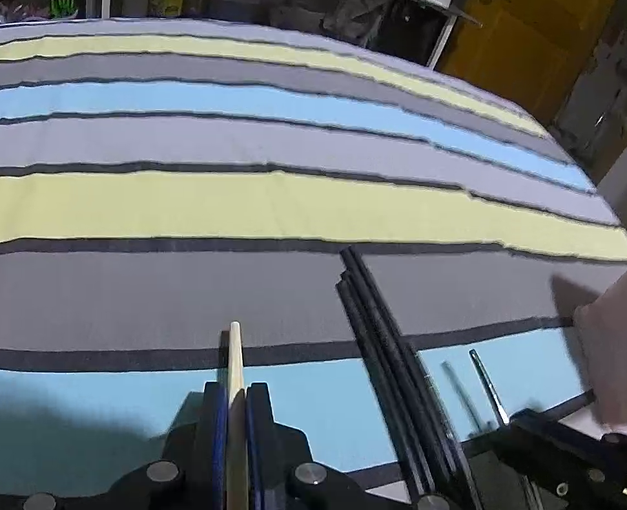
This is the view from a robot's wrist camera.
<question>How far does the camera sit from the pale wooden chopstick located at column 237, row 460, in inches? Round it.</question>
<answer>4 inches</answer>
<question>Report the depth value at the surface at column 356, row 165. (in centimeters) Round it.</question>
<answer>24 centimeters</answer>
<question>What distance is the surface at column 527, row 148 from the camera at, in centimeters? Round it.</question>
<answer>40 centimeters</answer>
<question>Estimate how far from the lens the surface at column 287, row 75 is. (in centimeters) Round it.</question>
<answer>30 centimeters</answer>
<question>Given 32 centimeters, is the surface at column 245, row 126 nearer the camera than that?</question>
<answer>Yes</answer>
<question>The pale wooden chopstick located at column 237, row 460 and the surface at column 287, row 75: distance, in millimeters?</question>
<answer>282 millimeters</answer>
